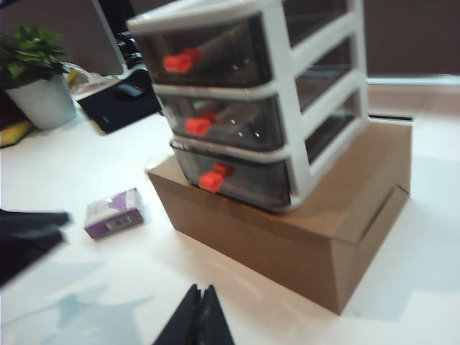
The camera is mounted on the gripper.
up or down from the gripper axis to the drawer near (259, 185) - down
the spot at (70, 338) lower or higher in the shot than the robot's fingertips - lower
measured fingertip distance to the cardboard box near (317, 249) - 17.5 cm
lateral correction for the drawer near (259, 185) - 2.7 cm to the right
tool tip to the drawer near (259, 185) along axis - 16.2 cm
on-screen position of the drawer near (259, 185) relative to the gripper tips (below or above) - above
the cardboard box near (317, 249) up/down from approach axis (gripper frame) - 10.2 cm down
